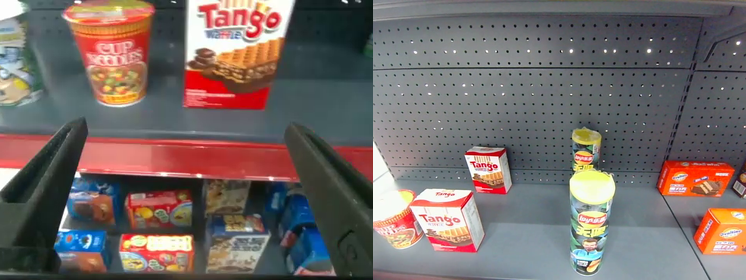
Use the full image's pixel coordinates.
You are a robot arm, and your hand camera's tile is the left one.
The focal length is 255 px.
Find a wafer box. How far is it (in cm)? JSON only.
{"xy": [237, 50], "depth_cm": 26.0}
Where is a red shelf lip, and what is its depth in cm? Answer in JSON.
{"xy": [165, 151], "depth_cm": 26.9}
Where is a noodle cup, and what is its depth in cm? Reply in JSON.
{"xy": [110, 50], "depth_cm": 25.9}
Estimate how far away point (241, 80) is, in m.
0.282
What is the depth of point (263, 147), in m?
0.262
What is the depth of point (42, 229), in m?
0.081
